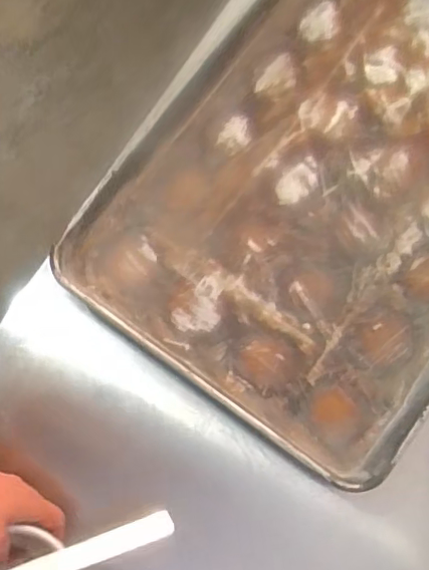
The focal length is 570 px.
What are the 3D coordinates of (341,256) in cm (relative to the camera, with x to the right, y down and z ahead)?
(13.9, -2.7, 64.5)

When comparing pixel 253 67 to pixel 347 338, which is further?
pixel 253 67

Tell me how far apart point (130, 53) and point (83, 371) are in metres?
1.243

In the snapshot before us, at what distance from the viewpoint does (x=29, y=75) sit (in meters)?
1.702

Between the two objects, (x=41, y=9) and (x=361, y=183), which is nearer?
(x=361, y=183)

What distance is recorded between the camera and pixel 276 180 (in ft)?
2.194

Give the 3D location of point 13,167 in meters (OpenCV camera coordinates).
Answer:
(-0.545, -0.309, 1.563)

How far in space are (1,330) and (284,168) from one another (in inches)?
14.51

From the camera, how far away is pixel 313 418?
0.588 metres

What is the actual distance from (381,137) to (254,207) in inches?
6.71

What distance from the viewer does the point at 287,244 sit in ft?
2.126

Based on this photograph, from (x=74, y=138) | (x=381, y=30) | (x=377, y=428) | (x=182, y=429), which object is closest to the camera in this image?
(x=377, y=428)

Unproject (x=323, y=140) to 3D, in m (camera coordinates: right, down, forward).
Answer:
(0.123, -0.161, 0.688)

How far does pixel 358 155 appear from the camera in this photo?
68.5cm

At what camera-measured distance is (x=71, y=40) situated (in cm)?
163.9

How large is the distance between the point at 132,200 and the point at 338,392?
31.1 cm

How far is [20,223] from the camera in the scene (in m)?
1.539

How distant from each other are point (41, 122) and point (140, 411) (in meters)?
1.146

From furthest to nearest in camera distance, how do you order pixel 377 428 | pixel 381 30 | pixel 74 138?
pixel 74 138, pixel 381 30, pixel 377 428

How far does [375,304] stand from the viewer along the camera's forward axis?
2.065ft

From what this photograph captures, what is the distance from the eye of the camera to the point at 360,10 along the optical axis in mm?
739

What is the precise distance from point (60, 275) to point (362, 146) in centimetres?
37.3

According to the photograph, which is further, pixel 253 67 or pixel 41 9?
pixel 41 9
